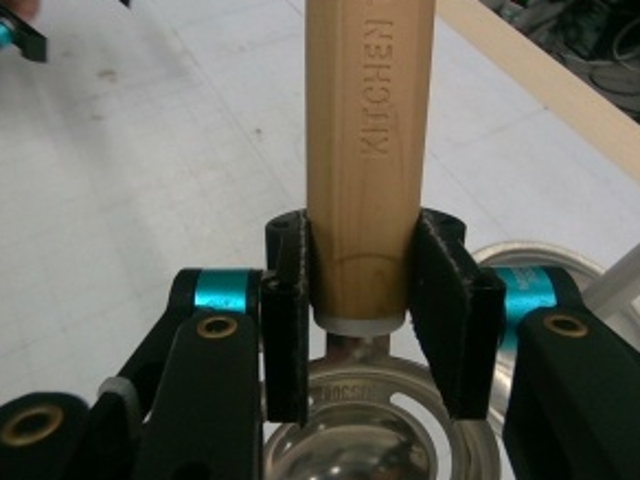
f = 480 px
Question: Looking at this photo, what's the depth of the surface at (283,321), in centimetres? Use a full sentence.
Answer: The range from the camera to the surface at (283,321) is 7.6 centimetres.

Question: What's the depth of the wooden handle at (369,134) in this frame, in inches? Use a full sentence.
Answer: Looking through the camera, the wooden handle at (369,134) is about 3.6 inches away.

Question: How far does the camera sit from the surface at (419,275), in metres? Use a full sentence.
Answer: In this image, the depth of the surface at (419,275) is roughly 0.099 metres.

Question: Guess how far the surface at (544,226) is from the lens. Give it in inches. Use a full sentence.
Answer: The range from the camera to the surface at (544,226) is 14.0 inches.

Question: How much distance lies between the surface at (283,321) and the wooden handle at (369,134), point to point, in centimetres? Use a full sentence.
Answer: From the surface at (283,321) to the wooden handle at (369,134) it is 3.9 centimetres.

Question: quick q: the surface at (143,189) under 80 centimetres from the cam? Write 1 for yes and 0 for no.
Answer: 1

